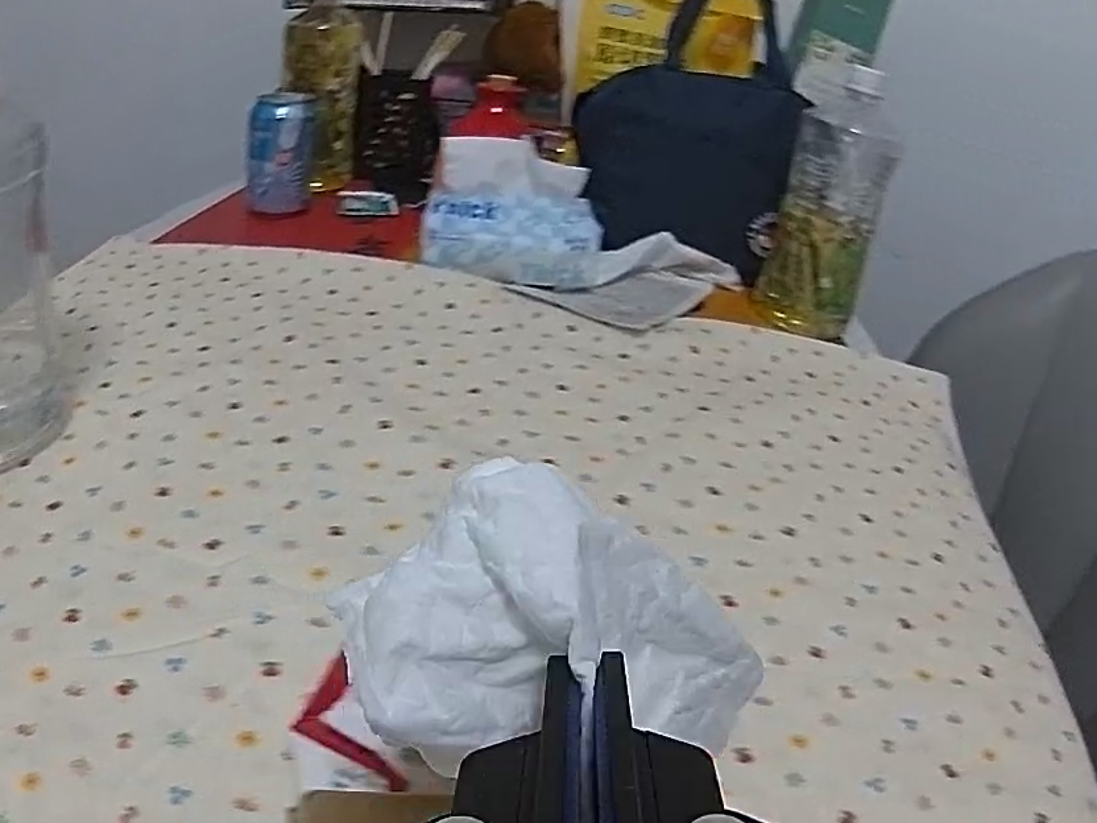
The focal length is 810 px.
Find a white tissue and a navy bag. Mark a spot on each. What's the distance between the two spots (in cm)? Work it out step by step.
White tissue: at (521, 573), depth ≈ 12.2 cm
Navy bag: at (682, 149), depth ≈ 67.3 cm
Offset in the image plane ≈ 31.7 cm
Depth offset = 67.3 − 12.2 = 55.1 cm
Total distance = √(offset in the image plane² + depth offset²) = √(31.7² + 55.1²) = 63.6 cm
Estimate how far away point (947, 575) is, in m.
0.401
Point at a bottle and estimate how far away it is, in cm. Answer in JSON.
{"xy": [843, 168], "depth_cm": 58.9}
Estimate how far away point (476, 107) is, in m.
0.687
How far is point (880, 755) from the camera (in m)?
0.292
